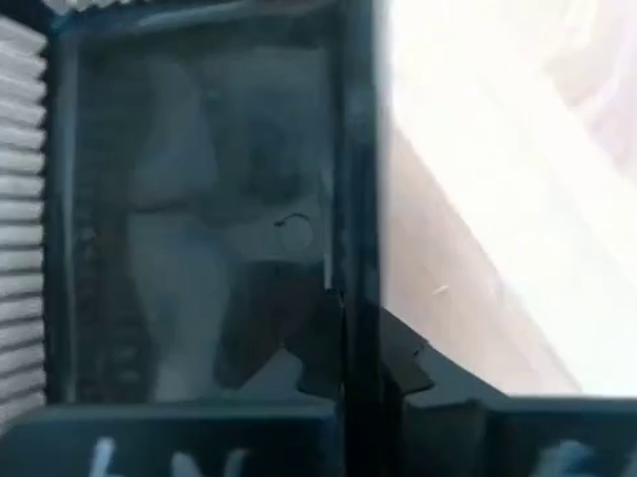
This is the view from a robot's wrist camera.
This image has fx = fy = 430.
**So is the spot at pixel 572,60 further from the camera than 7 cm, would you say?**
Yes

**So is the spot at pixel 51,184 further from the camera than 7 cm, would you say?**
Yes

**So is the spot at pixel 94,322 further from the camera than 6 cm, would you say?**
Yes

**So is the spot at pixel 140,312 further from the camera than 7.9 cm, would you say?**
Yes

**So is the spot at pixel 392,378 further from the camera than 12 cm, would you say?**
No

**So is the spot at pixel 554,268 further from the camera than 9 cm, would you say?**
Yes

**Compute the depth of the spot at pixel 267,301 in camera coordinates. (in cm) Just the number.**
13.5

